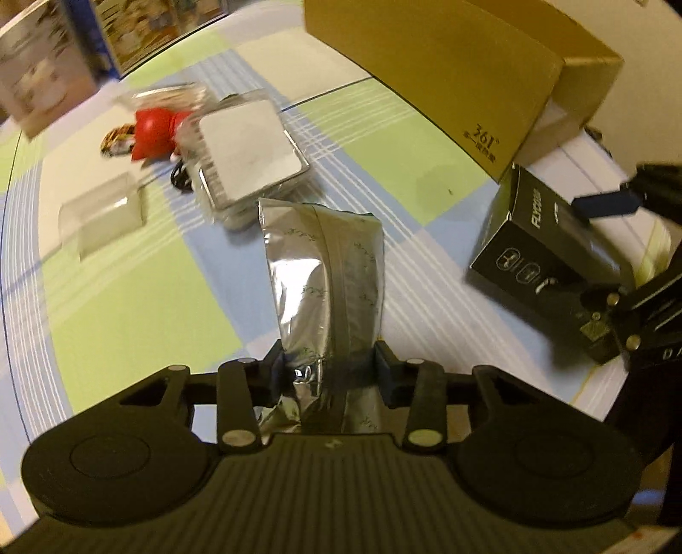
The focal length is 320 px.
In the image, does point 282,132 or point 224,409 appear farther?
point 282,132

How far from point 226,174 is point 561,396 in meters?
0.264

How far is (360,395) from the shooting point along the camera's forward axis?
0.120m

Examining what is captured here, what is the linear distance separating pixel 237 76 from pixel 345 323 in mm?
321

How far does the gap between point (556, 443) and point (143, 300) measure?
0.773ft

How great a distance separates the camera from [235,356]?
0.601 feet

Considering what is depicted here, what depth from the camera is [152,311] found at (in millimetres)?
193

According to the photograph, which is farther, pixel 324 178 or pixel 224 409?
pixel 324 178

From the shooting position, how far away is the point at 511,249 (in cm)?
14.8

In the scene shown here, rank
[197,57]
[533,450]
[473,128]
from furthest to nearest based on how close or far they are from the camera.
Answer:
[197,57]
[473,128]
[533,450]

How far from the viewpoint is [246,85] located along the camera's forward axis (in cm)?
29.4

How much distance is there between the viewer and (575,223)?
0.158 m

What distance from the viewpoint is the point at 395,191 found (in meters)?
0.235

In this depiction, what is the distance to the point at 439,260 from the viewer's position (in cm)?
21.1

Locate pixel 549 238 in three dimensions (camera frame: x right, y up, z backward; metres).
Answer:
(0.114, 0.017, -0.139)

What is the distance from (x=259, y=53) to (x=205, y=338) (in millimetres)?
345

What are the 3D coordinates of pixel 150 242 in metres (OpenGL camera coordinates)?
(-0.140, 0.021, -0.215)

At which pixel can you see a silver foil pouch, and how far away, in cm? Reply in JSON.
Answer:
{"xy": [328, 273], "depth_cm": 12.7}
